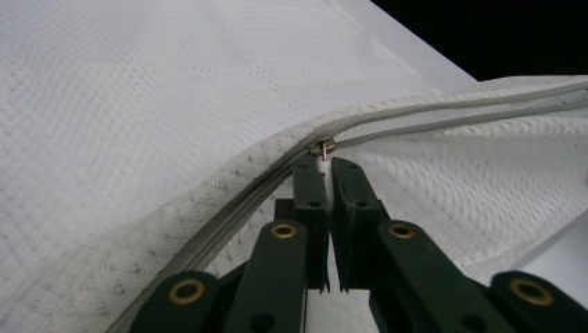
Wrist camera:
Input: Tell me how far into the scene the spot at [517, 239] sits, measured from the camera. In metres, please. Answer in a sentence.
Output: In this image, the depth of the spot at [517, 239] is roughly 0.194 metres.
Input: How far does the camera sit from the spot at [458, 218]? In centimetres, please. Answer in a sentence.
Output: Looking through the camera, the spot at [458, 218] is about 18.3 centimetres away.
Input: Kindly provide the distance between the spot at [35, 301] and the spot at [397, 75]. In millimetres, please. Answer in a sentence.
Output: The distance separating the spot at [35, 301] and the spot at [397, 75] is roughly 349 millimetres.
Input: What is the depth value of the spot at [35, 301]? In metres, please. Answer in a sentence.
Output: The depth of the spot at [35, 301] is 0.102 metres.
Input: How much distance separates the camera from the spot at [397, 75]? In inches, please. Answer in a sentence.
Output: The spot at [397, 75] is at a depth of 13.4 inches.
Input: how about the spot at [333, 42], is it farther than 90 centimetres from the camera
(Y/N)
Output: N
